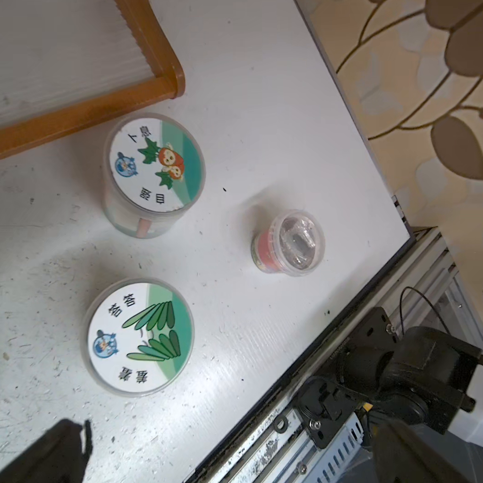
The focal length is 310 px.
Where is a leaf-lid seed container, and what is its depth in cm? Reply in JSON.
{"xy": [139, 337], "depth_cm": 22.7}
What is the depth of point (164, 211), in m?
0.25
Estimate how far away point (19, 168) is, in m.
0.28
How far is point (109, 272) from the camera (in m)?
0.30
